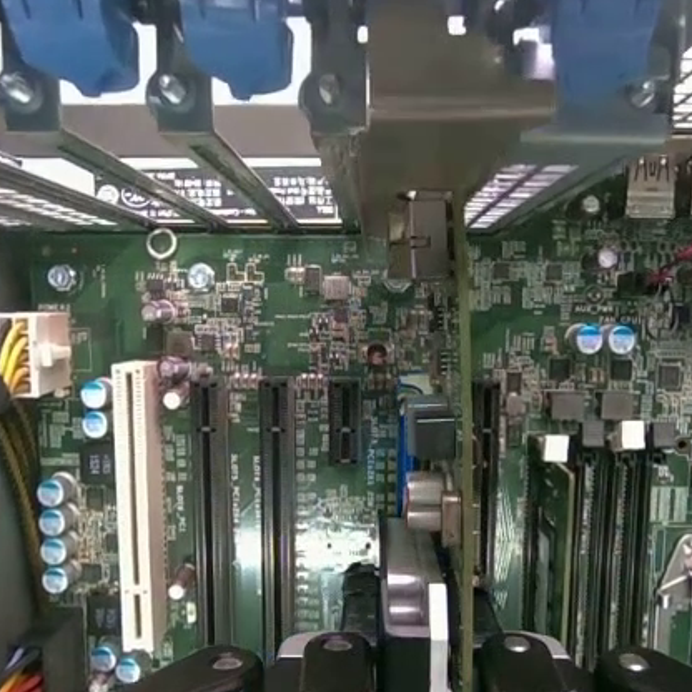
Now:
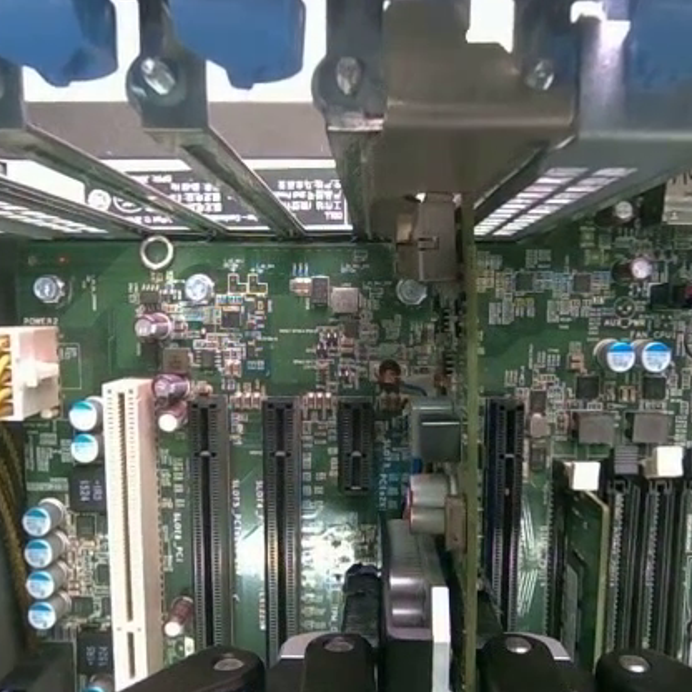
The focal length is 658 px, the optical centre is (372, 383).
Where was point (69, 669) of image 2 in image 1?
[79, 631]
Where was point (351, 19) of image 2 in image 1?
[333, 40]
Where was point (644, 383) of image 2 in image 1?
[612, 365]
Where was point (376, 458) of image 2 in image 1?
[364, 434]
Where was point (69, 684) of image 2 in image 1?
[79, 644]
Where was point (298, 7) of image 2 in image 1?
[287, 33]
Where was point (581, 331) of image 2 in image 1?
[554, 317]
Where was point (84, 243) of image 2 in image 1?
[94, 235]
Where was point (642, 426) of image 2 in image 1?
[610, 404]
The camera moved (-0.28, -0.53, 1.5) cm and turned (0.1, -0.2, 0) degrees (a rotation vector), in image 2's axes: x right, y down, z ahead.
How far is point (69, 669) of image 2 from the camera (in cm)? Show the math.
In image 1: (79, 631)
Lens distortion: small
Without the rotation = (79, 631) rotated by (-0.1, 0.2, 0) degrees = (82, 632)
Shift in y = 632 − 669 = -37 px
Pixels from centre = 632 − 383 = 249 px
Depth = (focal length × move down − pixels from centre × move ahead) / shift = (658 × (-0.53) − 249 × 1.5) / (-37) = (-348.74 − 373.5) / (-37) = -722.24 / (-37) = 19.5 cm
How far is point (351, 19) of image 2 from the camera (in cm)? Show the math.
In image 1: (333, 40)
Lens distortion: small
Without the rotation = (333, 40) rotated by (-0.1, 0.2, 0) degrees = (335, 42)
Shift in y = 42 − 19 = 23 px
Pixels from centre = 42 − 383 = -341 px
Depth = (focal length × move down − pixels from centre × move ahead) / shift = (658 × (-0.53) − (-341) × 1.5) / 23 = (-348.74 − (-511.5)) / 23 = 162.76 / 23 = 7.1 cm
